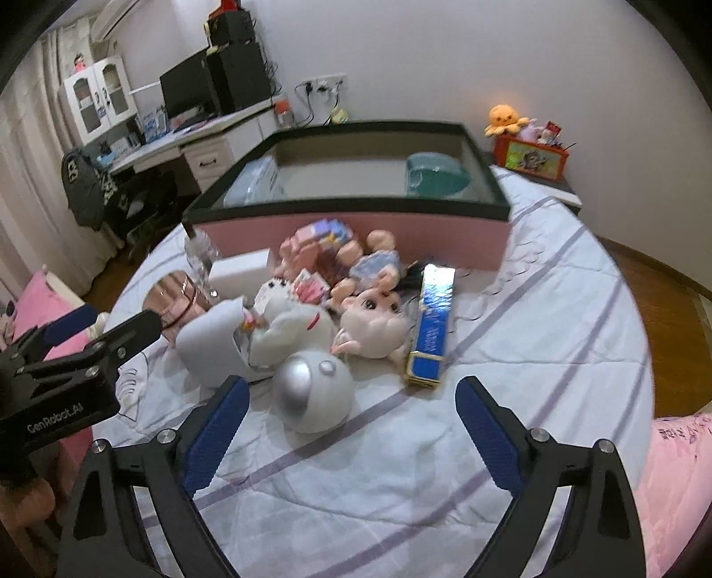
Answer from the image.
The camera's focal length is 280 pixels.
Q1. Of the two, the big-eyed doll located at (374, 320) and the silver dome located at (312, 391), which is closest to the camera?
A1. The silver dome is closest.

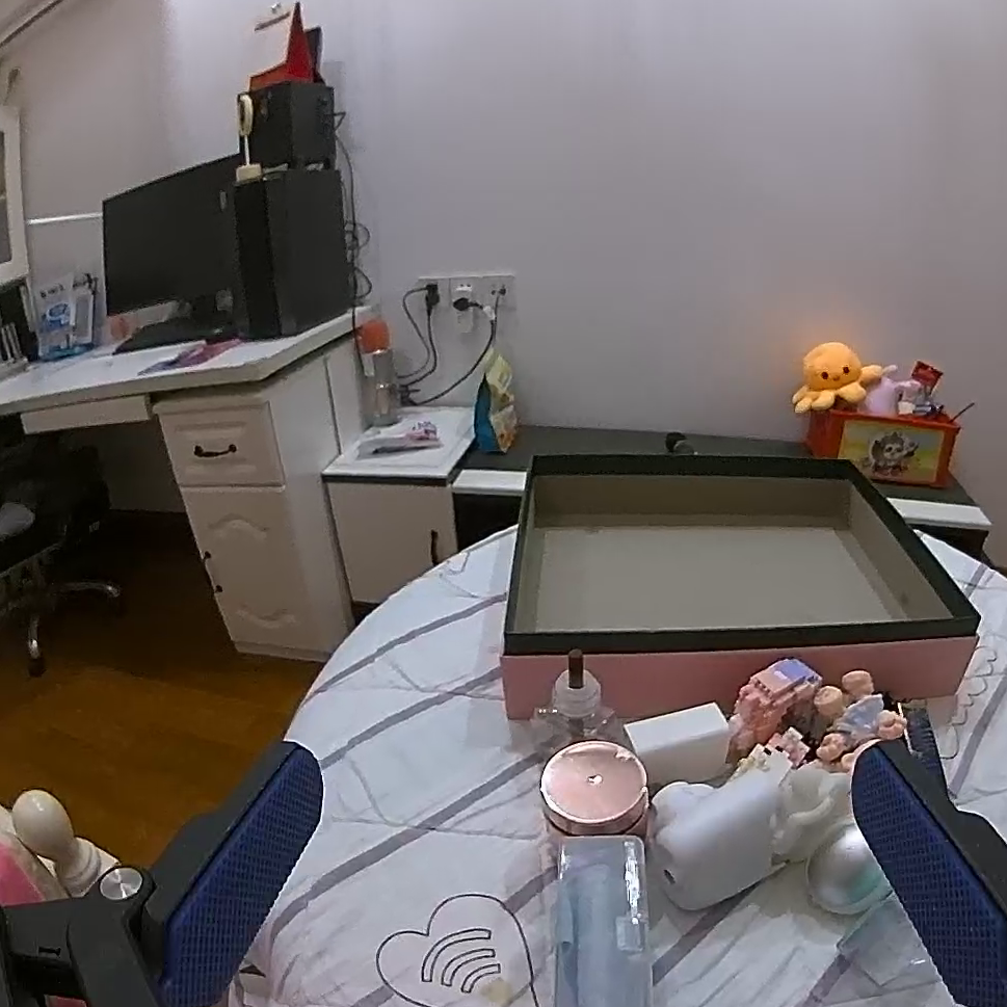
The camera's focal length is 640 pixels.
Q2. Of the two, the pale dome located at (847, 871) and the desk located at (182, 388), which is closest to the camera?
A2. The pale dome is closest.

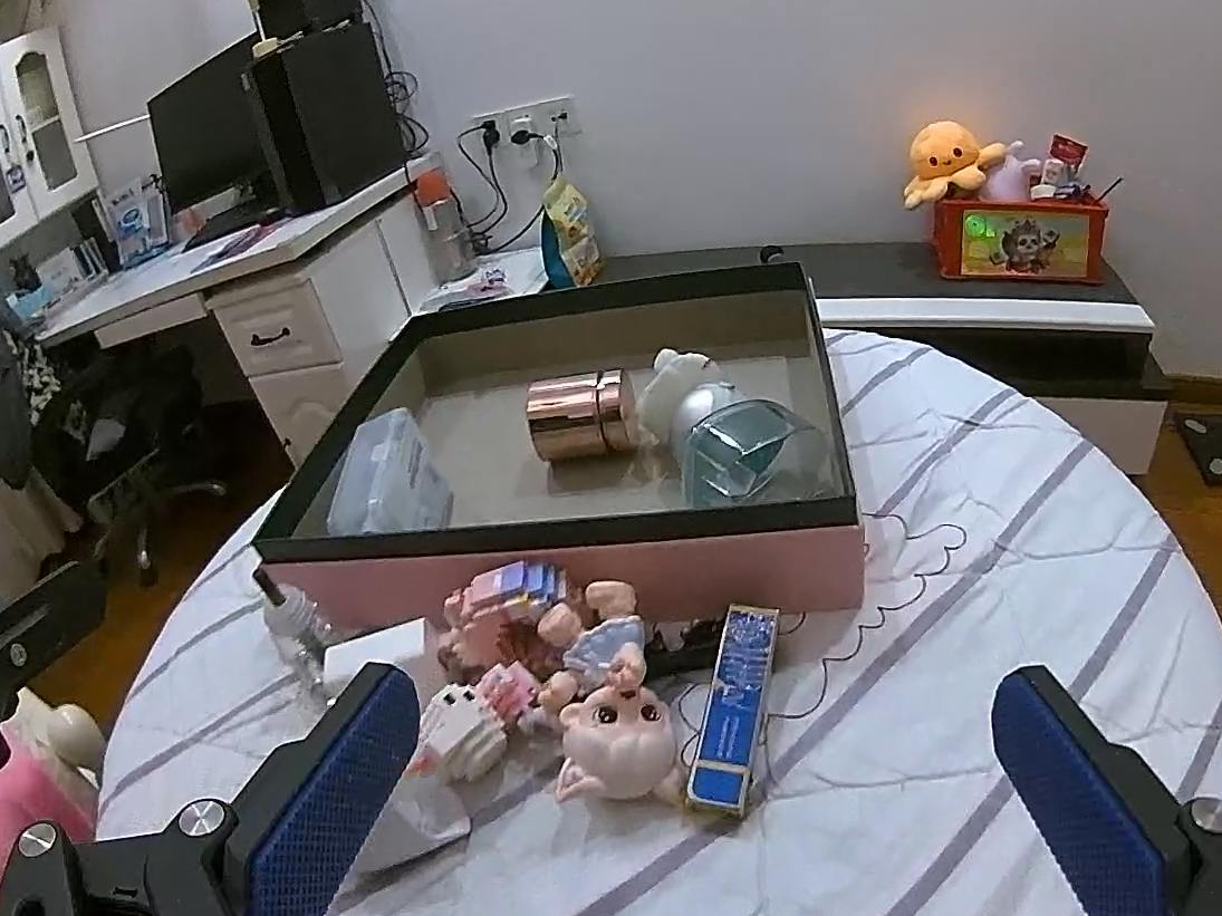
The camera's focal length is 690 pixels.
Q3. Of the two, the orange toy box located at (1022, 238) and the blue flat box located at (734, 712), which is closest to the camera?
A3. The blue flat box is closest.

